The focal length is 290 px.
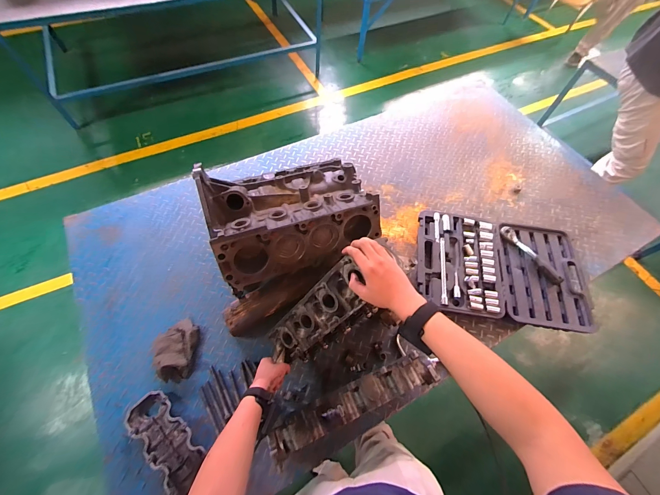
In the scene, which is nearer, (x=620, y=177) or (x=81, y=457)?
(x=81, y=457)

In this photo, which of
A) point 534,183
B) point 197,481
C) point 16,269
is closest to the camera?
point 197,481

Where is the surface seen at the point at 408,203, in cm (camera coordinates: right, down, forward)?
(32.0, -17.9, 119.3)

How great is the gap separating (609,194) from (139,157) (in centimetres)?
283.7

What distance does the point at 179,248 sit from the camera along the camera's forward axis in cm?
104.2

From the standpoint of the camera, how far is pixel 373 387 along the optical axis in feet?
2.40

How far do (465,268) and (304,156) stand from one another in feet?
2.63

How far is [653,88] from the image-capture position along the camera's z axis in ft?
4.57

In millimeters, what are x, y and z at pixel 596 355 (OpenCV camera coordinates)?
(1557, 631, 1709)

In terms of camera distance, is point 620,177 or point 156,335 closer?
point 156,335

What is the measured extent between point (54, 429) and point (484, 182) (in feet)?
7.61

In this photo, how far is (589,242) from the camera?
3.719 ft

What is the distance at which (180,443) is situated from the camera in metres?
0.74

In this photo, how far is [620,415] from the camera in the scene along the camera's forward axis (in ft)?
5.15

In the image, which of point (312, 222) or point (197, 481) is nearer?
point (197, 481)

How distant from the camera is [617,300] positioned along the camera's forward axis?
1.82 metres

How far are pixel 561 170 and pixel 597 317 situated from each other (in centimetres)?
109.9

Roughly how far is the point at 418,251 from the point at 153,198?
40.36 inches

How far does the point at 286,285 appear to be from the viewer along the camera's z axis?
908 millimetres

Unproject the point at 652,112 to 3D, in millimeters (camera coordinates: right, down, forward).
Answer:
(1589, -664, 1442)

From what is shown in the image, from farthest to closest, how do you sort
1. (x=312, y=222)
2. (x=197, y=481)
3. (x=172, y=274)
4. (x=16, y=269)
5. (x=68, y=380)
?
(x=16, y=269) → (x=68, y=380) → (x=172, y=274) → (x=312, y=222) → (x=197, y=481)

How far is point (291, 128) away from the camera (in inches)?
96.22

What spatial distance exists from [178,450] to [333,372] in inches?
17.13
